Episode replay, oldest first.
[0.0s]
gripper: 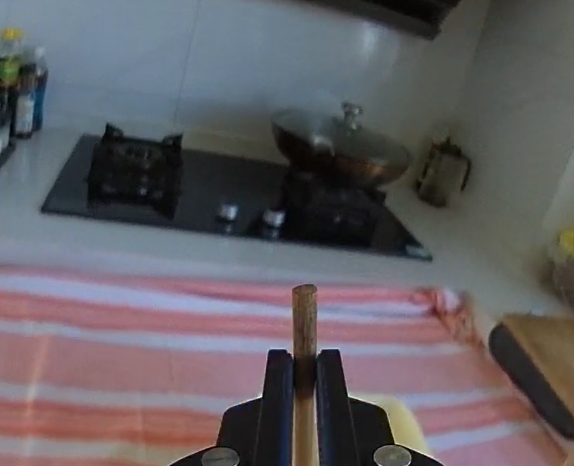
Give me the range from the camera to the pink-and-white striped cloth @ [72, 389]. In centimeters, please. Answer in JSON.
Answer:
{"value_cm": 49.3}
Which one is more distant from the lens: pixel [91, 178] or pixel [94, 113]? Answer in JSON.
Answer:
{"value": "pixel [94, 113]"}
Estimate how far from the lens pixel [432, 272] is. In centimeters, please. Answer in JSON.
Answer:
{"value_cm": 90.4}
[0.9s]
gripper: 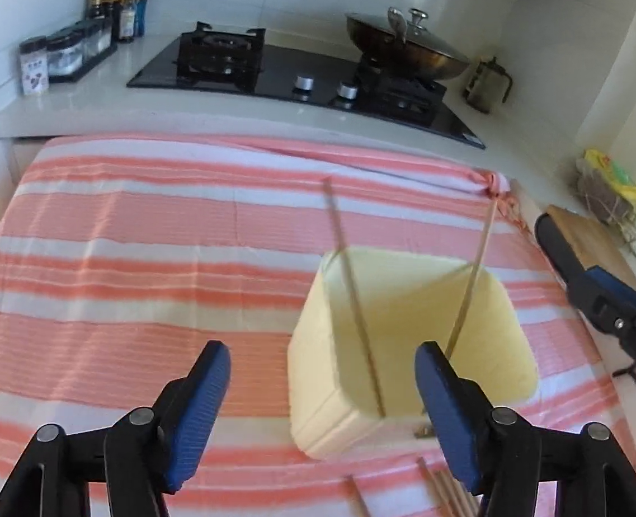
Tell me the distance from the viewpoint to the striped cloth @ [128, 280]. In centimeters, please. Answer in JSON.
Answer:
{"value_cm": 31.2}
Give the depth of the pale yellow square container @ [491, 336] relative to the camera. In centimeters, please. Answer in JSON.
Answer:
{"value_cm": 25.2}
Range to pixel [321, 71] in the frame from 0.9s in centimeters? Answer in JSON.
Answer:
{"value_cm": 74.3}
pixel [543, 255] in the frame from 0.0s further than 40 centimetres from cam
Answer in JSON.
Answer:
{"value": true}
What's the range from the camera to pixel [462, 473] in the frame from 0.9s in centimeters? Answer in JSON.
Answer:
{"value_cm": 7.0}
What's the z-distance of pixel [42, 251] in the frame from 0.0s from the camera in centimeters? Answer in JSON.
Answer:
{"value_cm": 64.3}
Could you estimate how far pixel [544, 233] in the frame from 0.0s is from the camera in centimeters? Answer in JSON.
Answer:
{"value_cm": 98.2}
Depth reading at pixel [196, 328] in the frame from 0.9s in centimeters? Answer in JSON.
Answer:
{"value_cm": 30.0}
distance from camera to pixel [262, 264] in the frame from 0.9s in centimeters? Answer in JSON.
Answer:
{"value_cm": 37.1}
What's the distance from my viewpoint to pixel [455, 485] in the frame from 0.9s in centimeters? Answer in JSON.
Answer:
{"value_cm": 24.9}
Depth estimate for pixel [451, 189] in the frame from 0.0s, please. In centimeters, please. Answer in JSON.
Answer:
{"value_cm": 128.1}
